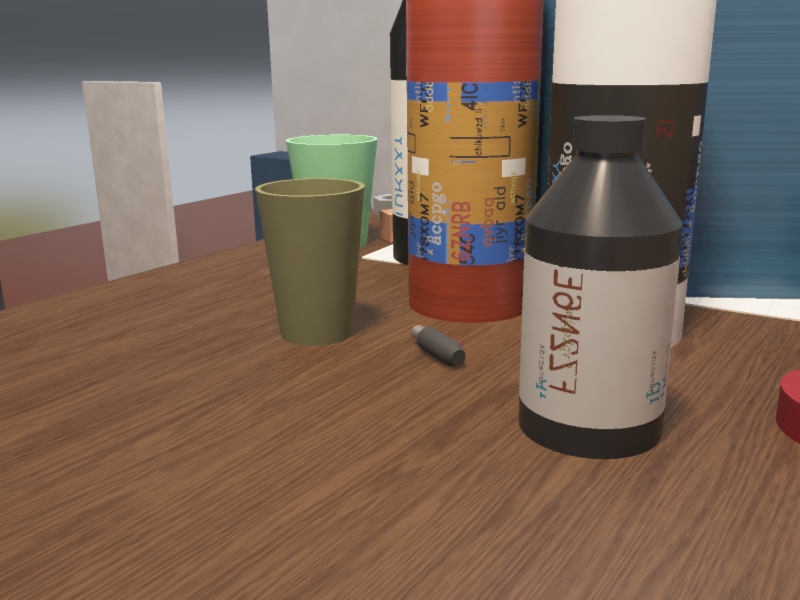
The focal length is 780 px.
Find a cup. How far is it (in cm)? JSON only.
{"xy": [313, 255], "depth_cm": 46.3}
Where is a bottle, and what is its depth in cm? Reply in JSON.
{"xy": [599, 299], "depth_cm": 32.7}
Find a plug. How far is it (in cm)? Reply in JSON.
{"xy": [439, 345], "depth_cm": 45.2}
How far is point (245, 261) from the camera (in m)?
0.685
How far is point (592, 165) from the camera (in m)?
0.331
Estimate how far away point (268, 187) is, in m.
0.492
